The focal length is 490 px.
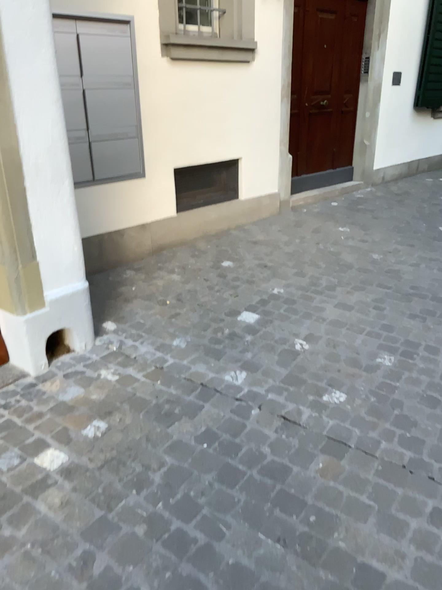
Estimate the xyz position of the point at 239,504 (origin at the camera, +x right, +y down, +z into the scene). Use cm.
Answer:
(6, 71, 162)

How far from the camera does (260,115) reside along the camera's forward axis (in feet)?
14.3

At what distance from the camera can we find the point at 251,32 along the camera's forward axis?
4.05 m

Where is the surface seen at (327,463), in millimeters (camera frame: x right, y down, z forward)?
(391, 639, 1797)

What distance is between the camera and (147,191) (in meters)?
3.65

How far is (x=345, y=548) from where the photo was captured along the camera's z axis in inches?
57.9

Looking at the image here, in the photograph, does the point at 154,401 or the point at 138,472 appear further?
the point at 154,401

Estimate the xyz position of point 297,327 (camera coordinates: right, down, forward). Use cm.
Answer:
(43, 22, 276)

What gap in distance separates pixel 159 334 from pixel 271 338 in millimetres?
624

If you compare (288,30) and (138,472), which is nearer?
(138,472)

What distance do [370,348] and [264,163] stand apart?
252cm

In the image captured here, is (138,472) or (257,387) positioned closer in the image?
(138,472)

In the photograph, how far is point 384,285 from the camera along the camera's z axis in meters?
3.27

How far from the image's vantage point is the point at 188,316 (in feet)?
9.57

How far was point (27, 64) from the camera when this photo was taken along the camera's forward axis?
200 centimetres

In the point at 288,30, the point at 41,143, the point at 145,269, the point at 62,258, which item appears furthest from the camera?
the point at 288,30

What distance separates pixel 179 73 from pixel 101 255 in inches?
57.5

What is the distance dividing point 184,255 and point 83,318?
1.45 metres

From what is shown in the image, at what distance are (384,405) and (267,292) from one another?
1.24 metres

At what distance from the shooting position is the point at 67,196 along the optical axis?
2.33 meters

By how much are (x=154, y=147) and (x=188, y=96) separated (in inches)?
19.9

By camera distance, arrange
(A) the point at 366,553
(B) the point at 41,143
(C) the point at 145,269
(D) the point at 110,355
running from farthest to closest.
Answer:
(C) the point at 145,269 > (D) the point at 110,355 > (B) the point at 41,143 > (A) the point at 366,553

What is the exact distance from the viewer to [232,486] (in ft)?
5.56
